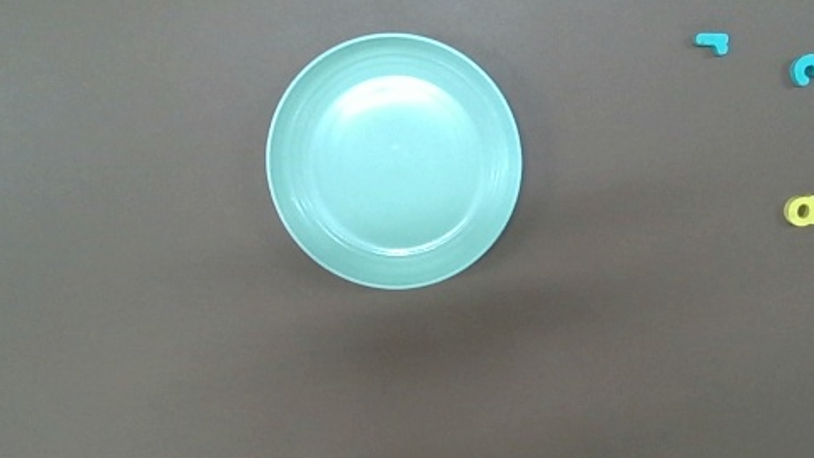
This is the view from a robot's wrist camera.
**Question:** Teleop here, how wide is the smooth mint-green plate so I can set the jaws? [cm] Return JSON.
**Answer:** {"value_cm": 20}

